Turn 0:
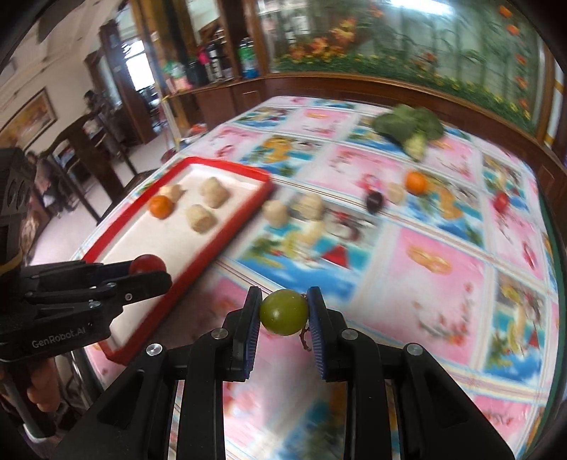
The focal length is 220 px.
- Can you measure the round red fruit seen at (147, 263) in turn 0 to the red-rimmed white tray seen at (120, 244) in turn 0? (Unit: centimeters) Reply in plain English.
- Just about 19.8 centimeters.
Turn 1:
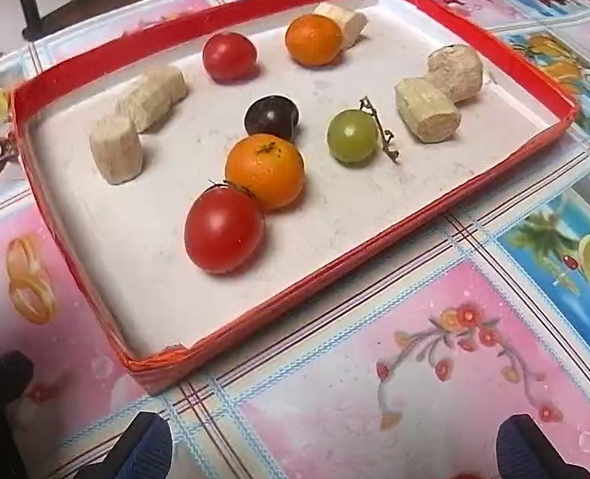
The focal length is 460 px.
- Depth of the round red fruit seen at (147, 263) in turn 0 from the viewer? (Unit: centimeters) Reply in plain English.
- It's roughly 14.5 centimeters from the lens.
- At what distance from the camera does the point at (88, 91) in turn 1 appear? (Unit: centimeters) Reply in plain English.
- It's roughly 25.2 centimeters from the lens.
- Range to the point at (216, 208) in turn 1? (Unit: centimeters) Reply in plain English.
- Maybe 17.2 centimeters.
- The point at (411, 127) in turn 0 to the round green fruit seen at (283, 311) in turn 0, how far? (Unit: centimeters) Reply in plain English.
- It's about 35.0 centimeters.
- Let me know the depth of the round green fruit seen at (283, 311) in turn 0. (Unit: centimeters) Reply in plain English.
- It's about 9.6 centimeters away.
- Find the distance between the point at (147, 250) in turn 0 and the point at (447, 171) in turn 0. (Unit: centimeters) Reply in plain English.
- Looks like 47.9 centimeters.
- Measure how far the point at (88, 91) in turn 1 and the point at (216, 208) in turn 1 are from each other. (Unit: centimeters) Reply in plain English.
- Approximately 15.0 centimeters.
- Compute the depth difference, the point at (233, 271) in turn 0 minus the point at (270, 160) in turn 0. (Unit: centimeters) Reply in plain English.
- Estimated -12.7 centimeters.
